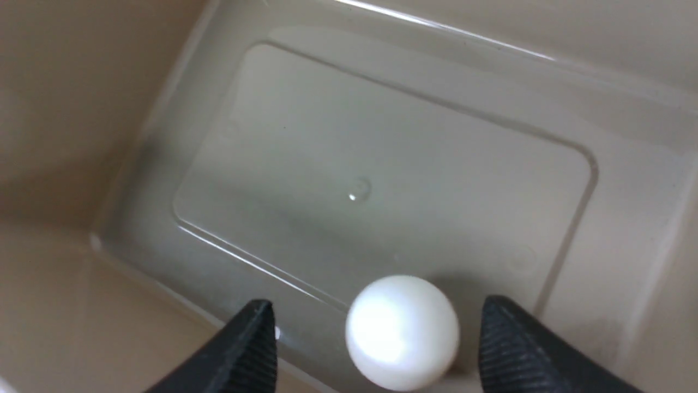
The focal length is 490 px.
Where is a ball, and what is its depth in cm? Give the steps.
Location: (403, 329)
Opposite edges: (346, 333), (458, 333)
Size in pixels = 458 - 346 = 112 px
True size ~ 3.8 cm
Depth = focal length * true size / size in pixels = 490 * 3.8 / 112 = 16.6 cm
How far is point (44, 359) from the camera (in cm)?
15.6
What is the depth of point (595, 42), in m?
0.192
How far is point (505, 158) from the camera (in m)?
0.201
